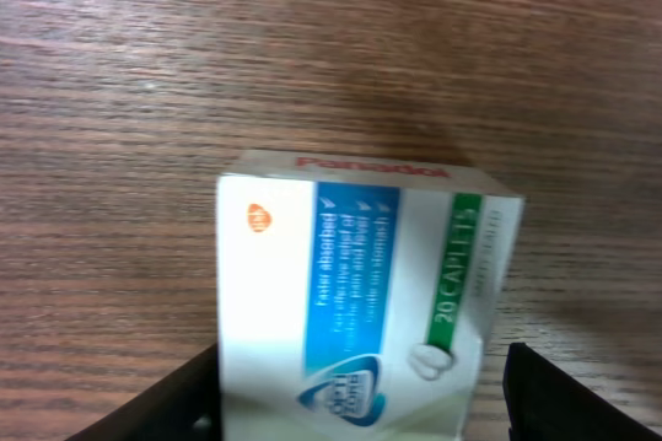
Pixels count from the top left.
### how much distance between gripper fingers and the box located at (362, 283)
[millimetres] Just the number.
34

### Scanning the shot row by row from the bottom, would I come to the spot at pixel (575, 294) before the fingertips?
no

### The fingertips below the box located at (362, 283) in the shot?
yes

